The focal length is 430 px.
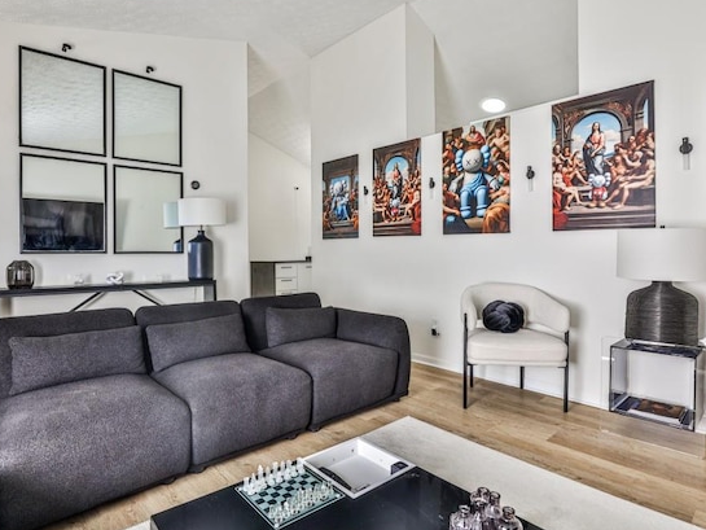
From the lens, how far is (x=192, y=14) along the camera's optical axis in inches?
163

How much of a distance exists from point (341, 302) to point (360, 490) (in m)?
3.76

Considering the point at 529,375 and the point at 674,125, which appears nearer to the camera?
the point at 674,125

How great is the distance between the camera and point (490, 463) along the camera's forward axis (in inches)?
90.7

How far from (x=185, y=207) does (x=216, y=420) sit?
2696mm

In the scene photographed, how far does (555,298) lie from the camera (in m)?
3.39

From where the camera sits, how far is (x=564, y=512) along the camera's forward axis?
1886 mm

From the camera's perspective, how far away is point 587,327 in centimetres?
325

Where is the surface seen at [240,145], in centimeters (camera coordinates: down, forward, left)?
(-142, 504, 135)

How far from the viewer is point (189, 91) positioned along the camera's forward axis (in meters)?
4.69

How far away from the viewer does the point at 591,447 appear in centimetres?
254

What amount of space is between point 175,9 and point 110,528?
13.9 feet

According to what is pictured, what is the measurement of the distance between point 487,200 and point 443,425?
194 centimetres

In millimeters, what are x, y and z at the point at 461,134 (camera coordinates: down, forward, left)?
(-1178, 3899, -973)

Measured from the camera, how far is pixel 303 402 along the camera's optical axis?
8.42ft

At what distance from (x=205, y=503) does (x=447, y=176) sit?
133 inches

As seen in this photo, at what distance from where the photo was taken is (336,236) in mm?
5219

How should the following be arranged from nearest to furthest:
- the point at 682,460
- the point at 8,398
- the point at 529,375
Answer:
1. the point at 8,398
2. the point at 682,460
3. the point at 529,375

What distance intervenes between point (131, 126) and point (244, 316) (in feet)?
8.56

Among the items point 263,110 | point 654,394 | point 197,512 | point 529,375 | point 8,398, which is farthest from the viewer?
point 263,110

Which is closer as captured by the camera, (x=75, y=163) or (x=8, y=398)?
(x=8, y=398)

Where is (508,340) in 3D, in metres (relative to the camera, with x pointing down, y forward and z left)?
(0.52, 3.04, -1.07)

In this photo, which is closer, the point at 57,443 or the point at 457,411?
the point at 57,443
